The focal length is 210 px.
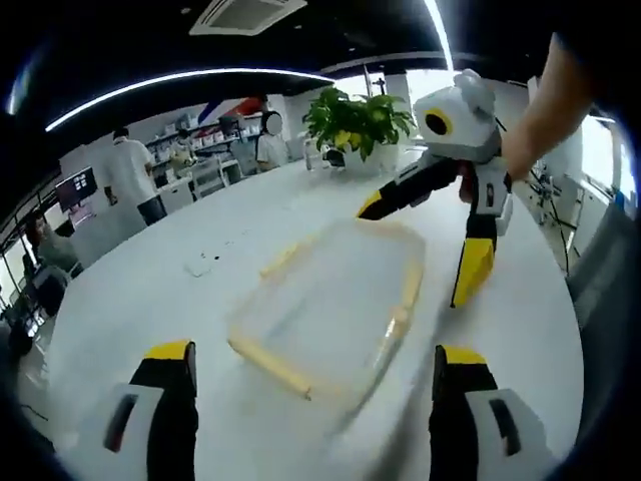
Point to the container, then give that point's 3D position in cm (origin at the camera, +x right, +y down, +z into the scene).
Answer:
(336, 301), at (2.2, 5.9, 23.3)

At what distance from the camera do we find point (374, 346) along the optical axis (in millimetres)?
175

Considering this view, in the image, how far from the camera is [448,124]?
0.130 meters

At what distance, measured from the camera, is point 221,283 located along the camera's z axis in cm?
28.8

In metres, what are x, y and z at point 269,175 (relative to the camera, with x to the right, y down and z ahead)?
(-0.223, -0.347, 0.958)

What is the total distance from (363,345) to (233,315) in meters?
0.151

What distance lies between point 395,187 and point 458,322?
16.0 cm

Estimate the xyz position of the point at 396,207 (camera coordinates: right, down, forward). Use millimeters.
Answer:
(91, -47, 229)

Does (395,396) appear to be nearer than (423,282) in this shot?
Yes

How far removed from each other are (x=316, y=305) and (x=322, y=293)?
0.020m

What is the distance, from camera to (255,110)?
5.174 metres

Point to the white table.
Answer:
[130,291]

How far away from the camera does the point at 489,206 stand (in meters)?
0.118

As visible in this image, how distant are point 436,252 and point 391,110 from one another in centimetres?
51.0

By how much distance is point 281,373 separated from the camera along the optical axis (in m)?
0.091

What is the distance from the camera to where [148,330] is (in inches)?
8.31

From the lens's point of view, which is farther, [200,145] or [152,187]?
[200,145]

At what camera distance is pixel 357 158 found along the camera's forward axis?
66.6 cm

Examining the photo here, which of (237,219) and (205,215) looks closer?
(237,219)
